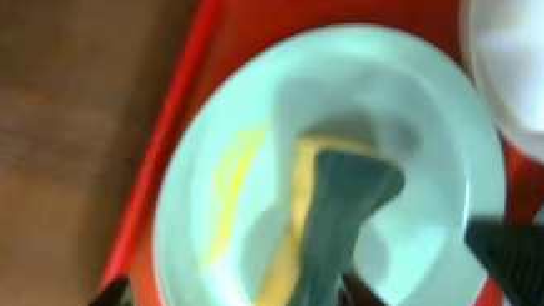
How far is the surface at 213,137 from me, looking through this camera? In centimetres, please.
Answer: Close to 24.9 centimetres.
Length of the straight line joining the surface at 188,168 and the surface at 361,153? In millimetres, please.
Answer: The distance is about 91 millimetres.
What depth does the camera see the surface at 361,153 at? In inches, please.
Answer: About 11.1 inches from the camera.
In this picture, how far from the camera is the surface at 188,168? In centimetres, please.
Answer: Around 24.6 centimetres.
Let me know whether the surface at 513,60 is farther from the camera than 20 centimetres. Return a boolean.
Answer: True
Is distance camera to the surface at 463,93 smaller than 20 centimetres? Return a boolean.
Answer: False
